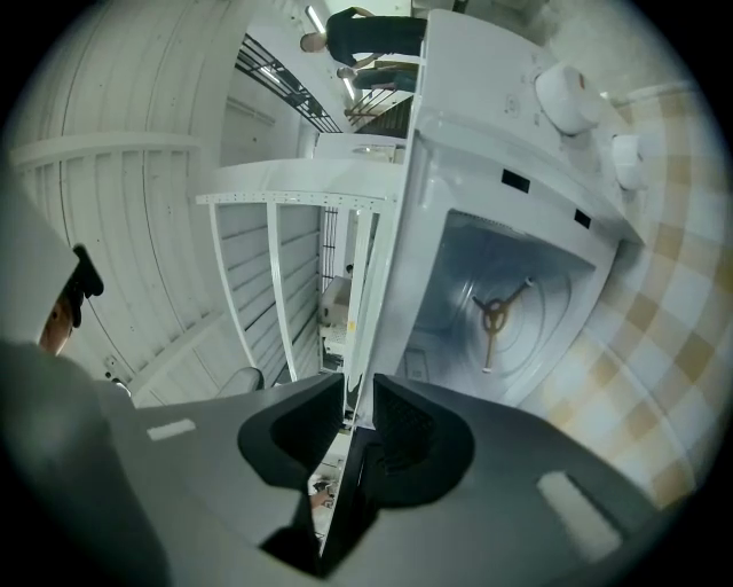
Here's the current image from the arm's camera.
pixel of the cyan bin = cyan bin not visible
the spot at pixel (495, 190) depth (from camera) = 0.089 meters
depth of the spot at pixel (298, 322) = 1.211 meters
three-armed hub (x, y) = (496, 317)
